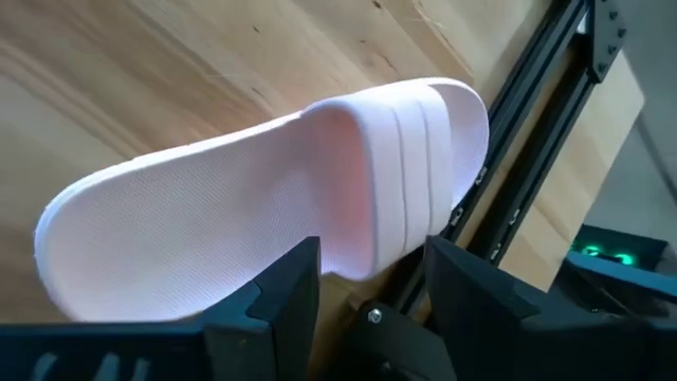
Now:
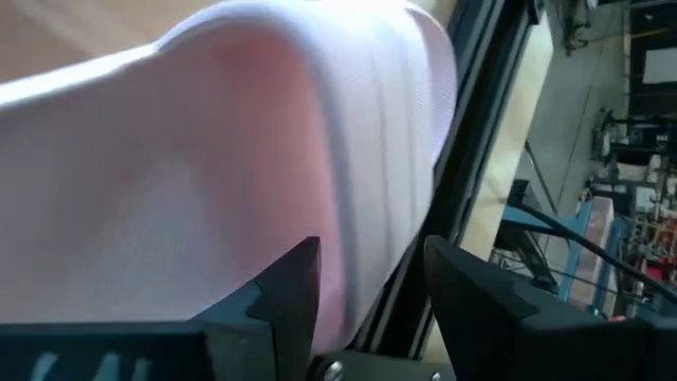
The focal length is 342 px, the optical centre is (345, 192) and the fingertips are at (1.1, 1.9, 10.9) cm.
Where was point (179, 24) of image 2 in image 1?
[309, 106]
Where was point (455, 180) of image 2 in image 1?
[500, 208]
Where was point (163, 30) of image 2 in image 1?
[306, 104]
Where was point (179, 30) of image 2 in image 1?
[308, 108]
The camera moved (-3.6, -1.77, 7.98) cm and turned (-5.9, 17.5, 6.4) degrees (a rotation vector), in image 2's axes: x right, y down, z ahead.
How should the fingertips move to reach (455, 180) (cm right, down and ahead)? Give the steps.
Same point in image 1: (500, 208)
Lens distortion: small
Corrected for the turn = (500, 208) rotated by (5.9, -17.5, -6.4) degrees = (385, 162)
Parallax in x = 385 - 455 = -70 px
Pixels from centre = 385 - 345 = 40 px
Depth = (focal length * move right - pixels from centre * move ahead) / parallax = (342 * (-3.6) - 40 * 7.98) / (-70) = (-1231.2 - 319.2) / (-70) = -1550.4 / (-70) = 22.1 cm
Right of the camera = (x - centre x) * depth / focal length = (455 - 345) * 22.1 / 342 = 7.1 cm
Down from the camera = (y - centre y) * depth / focal length = (180 - 192) * 22.1 / 342 = -0.8 cm
From the fingertips = (right, down, depth) - fingertips = (7.1, -0.8, 22.1) - (1.1, 1.9, 10.9) = (6.0, -2.7, 11.2) cm
Between the fingers? no
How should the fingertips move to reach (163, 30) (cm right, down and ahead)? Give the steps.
Same point in image 1: (306, 104)
Lens distortion: small
Corrected for the turn = (306, 104) rotated by (5.9, -17.5, -6.4) degrees = (176, 67)
Parallax in y = 67 - 30 = 37 px
Pixels from centre = 67 - 192 = -125 px
Depth = (focal length * move down - pixels from centre * move ahead) / parallax = (342 * (-1.77) - (-125) * 7.98) / 37 = (-605.34 - (-997.5)) / 37 = 392.16 / 37 = 10.6 cm
Right of the camera = (x - centre x) * depth / focal length = (163 - 345) * 10.6 / 342 = -5.6 cm
Down from the camera = (y - centre y) * depth / focal length = (30 - 192) * 10.6 / 342 = -5.0 cm
From the fingertips = (right, down, depth) - fingertips = (-5.6, -5.0, 10.6) - (1.1, 1.9, 10.9) = (-6.7, -6.9, -0.3) cm
Between the fingers? no
